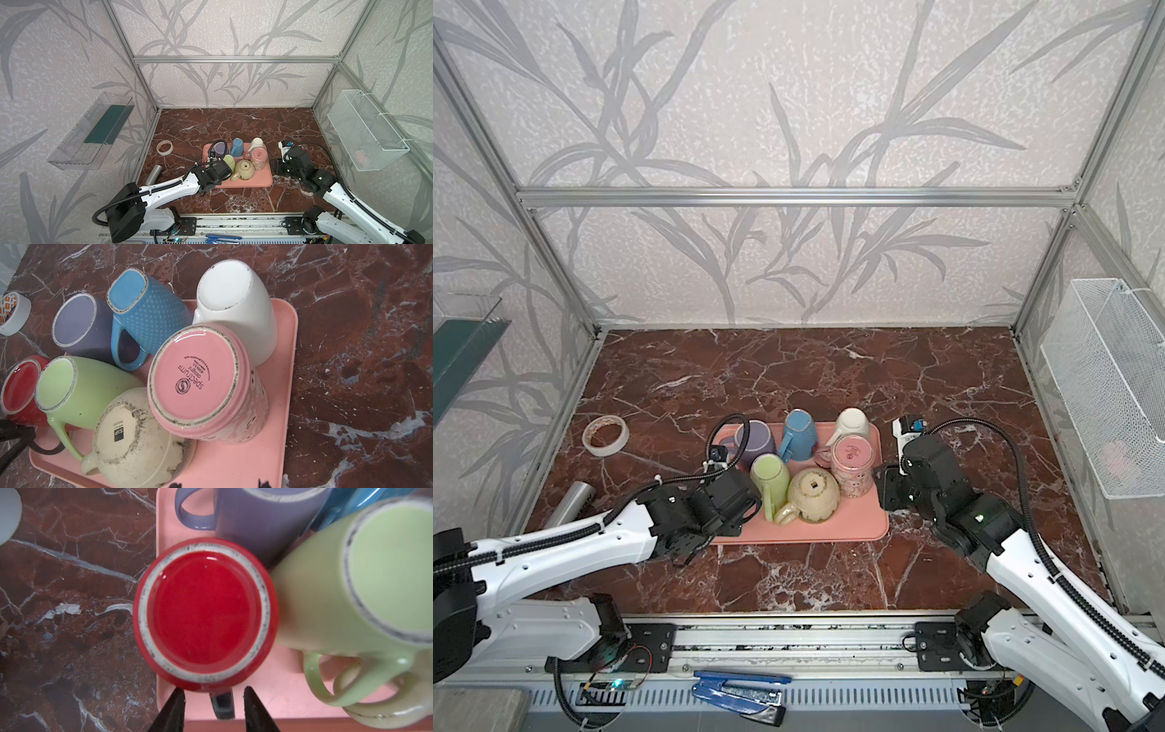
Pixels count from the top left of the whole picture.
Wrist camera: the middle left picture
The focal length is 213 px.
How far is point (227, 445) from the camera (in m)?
0.249
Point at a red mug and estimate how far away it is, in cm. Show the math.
Location: (20, 390)
Edge pixels: (23, 424), (26, 358)
Apparent span = √((26 - 23)² + (424 - 358)²) = 66 px
Real span ≈ 8.1 cm
Depth = focal length × real span / apparent span = 213 × 8.1 / 66 = 26.1 cm
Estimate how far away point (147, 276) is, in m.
0.227
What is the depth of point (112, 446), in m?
0.195
